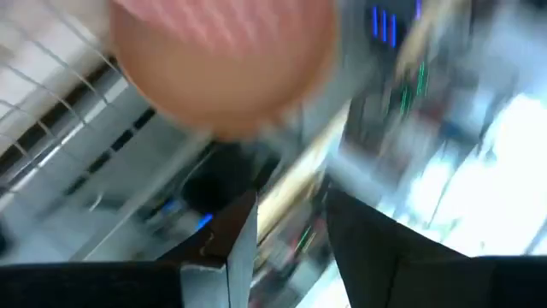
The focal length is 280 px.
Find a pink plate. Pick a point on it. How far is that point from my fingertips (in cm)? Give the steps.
Where the fingertips would meet: at (299, 200), depth ≈ 10.9 cm
Pink plate: at (221, 59), depth ≈ 23.6 cm
Ahead = object depth - fingertip depth = 23.6 - 10.9 = 12.7 cm
Right of the fingertips ≈ -5.4 cm
Down from the fingertips ≈ -9.8 cm
Total distance = √(ahead² + right² + down²) = √(12.7² + (-5.4)² + (-9.8)²) = 16.9 cm
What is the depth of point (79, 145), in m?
0.292
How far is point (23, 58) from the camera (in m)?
0.225
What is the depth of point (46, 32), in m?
0.226
